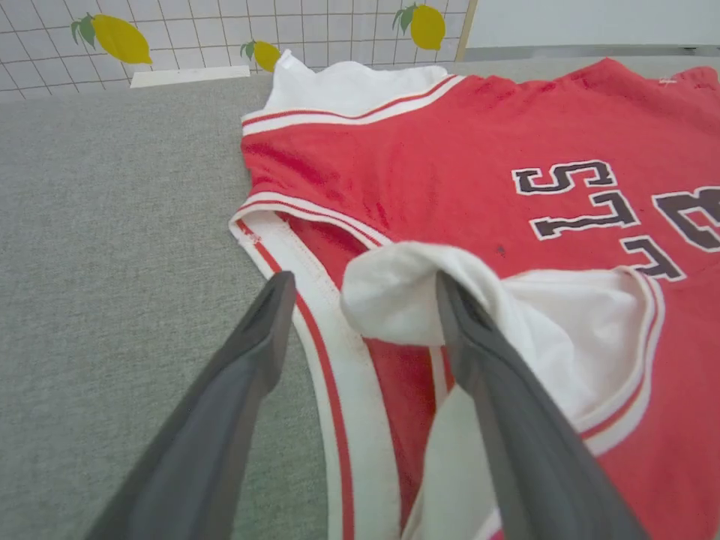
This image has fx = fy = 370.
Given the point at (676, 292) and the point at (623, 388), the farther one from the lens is the point at (676, 292).
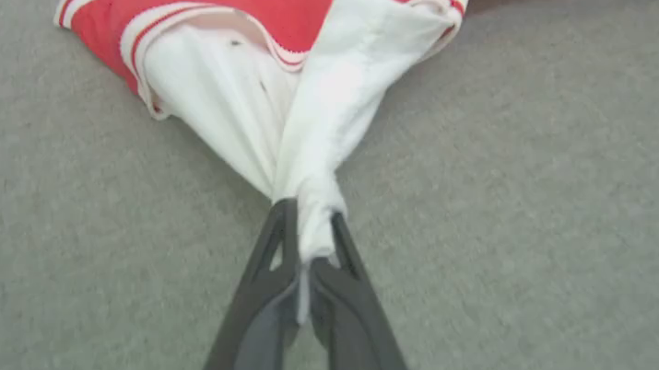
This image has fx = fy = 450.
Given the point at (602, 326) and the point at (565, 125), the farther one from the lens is the point at (565, 125).
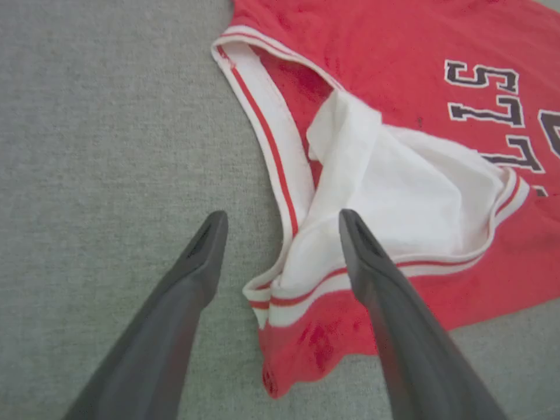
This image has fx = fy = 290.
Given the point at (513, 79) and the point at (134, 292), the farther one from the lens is the point at (513, 79).
